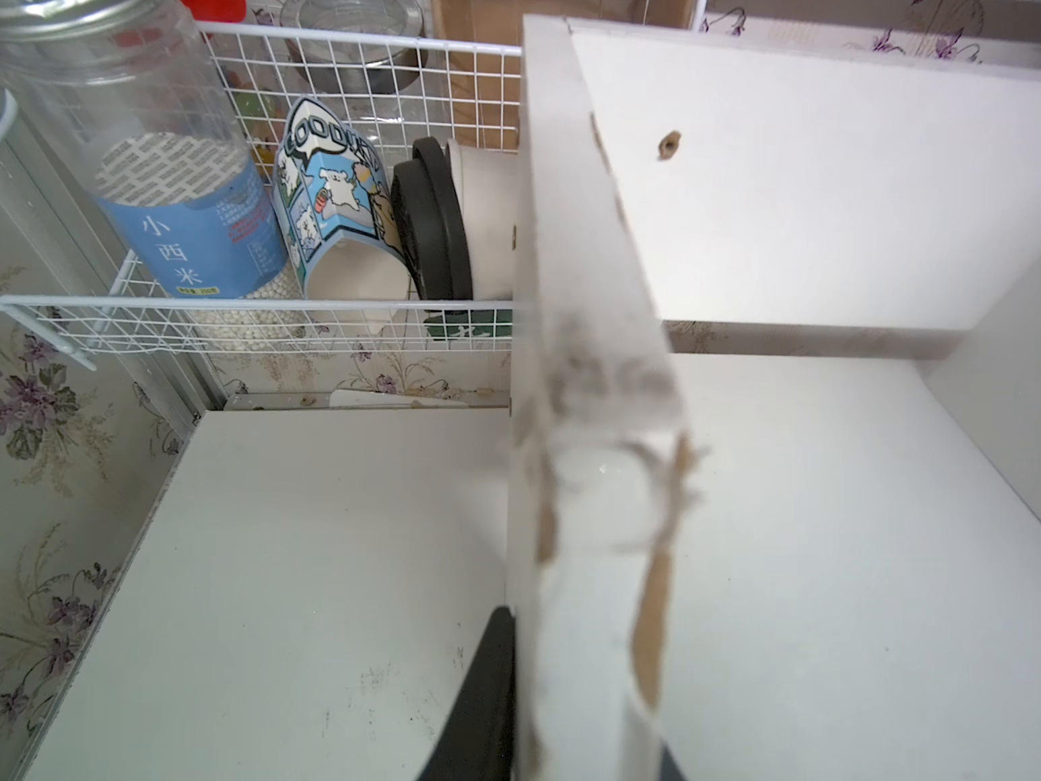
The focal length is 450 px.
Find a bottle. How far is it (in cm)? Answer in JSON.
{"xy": [91, 41], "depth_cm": 13.4}
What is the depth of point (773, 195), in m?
0.132
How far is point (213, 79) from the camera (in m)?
0.172
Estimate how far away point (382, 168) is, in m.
0.230
